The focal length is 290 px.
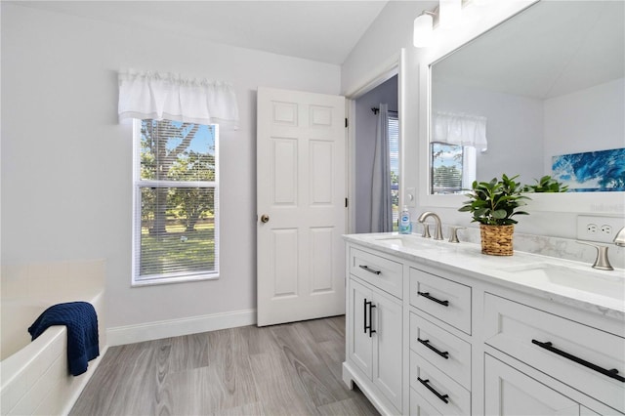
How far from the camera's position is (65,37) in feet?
6.97

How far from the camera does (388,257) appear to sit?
138cm

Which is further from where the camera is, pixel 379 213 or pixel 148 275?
pixel 379 213

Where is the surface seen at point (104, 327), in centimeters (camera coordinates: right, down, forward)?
(-157, 90, 217)

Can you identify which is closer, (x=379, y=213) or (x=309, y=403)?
(x=309, y=403)

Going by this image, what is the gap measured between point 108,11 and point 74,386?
2.50 meters

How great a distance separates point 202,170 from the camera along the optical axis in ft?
8.19

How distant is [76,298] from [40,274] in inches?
13.5

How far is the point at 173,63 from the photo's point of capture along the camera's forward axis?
238cm

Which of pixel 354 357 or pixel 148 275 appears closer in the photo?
pixel 354 357

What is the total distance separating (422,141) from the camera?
1.86 m

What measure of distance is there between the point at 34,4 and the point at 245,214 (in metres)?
2.10

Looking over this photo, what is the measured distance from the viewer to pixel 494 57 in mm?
1426

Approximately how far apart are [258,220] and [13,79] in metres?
1.98

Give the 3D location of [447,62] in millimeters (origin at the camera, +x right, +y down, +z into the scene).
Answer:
(790, -847, 1682)

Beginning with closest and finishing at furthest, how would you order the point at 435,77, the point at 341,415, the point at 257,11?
1. the point at 341,415
2. the point at 435,77
3. the point at 257,11

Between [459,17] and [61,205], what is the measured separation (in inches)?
113

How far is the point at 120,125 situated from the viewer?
2244mm

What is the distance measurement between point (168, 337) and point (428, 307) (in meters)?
2.16

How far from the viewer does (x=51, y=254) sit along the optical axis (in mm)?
2109

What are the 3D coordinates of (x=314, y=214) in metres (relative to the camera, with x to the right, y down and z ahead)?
(0.02, 0.06, 2.71)

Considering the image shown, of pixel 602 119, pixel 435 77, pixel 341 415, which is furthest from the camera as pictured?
pixel 435 77

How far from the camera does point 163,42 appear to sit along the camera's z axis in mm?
2346
